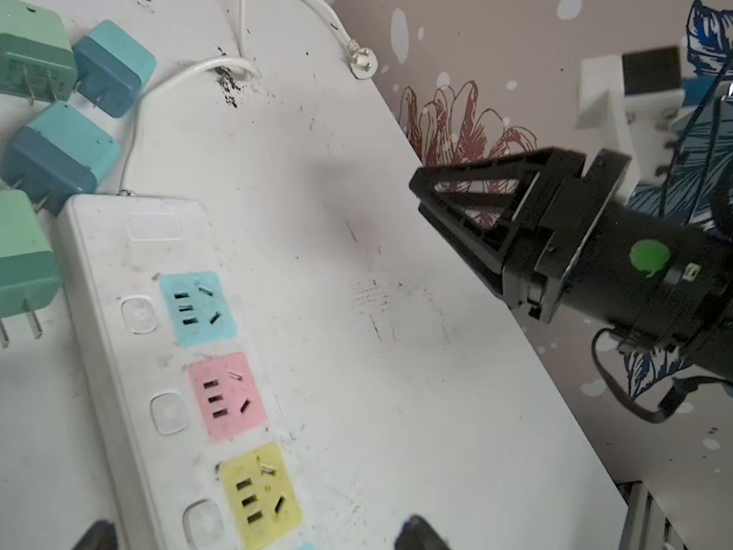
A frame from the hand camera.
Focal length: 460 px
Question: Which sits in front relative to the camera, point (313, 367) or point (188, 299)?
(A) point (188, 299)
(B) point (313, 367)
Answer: (A)

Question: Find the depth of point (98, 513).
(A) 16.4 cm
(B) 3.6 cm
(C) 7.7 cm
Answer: (A)

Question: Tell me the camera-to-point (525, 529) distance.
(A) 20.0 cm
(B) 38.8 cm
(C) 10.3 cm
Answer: (B)

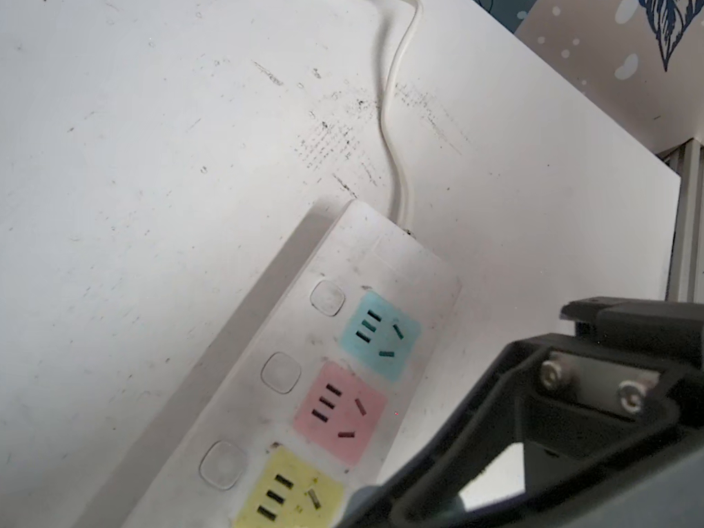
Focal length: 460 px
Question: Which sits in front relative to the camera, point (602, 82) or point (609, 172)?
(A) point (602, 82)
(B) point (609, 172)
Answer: (B)

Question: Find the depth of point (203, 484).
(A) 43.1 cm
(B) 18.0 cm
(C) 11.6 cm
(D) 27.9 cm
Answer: (B)

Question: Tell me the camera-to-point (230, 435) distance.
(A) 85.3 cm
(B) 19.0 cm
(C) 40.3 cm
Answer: (B)

